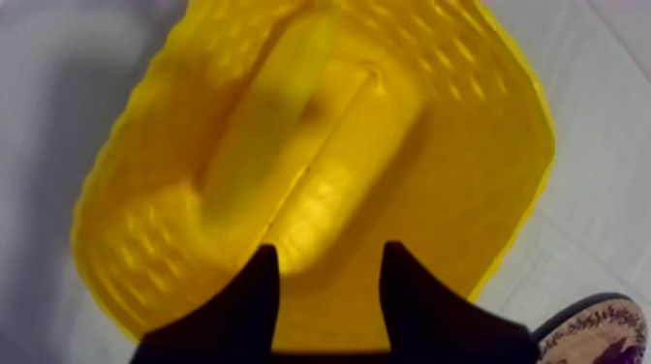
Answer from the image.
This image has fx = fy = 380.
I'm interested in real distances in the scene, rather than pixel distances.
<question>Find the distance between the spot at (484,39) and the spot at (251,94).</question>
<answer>0.151 metres</answer>
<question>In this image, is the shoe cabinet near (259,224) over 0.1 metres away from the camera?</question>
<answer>No shoe cabinet in view</answer>
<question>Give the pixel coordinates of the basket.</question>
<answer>(474,145)</answer>
